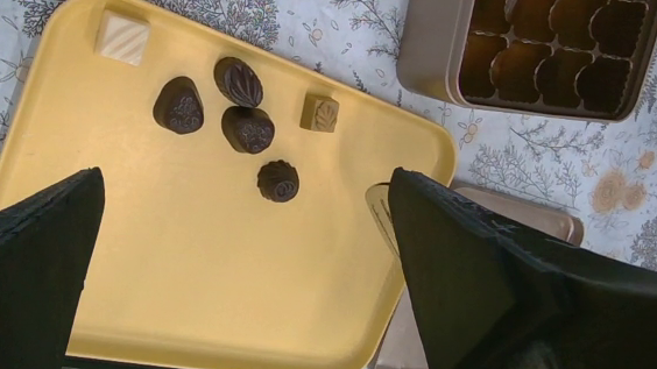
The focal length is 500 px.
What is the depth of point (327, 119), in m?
0.335
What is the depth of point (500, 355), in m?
0.085
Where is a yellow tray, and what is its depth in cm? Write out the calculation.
Pixel: (245, 285)
Endpoints: (141, 363), (269, 54)
Apparent size = sqrt((269 - 141)**2 + (363 - 54)**2) = 334 px
Real size ~ 22.3 cm
Depth = focal length * real size / apparent size = 500 * 22.3 / 334 = 33.4 cm
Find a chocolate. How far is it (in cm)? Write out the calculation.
Pixel: (176, 105)
Endpoints: (167, 83), (187, 133)
Apparent size = sqrt((187 - 167)**2 + (133 - 83)**2) = 54 px
Real size ~ 3.2 cm
Depth = focal length * real size / apparent size = 500 * 3.2 / 54 = 29.6 cm
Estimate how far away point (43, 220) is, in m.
0.105
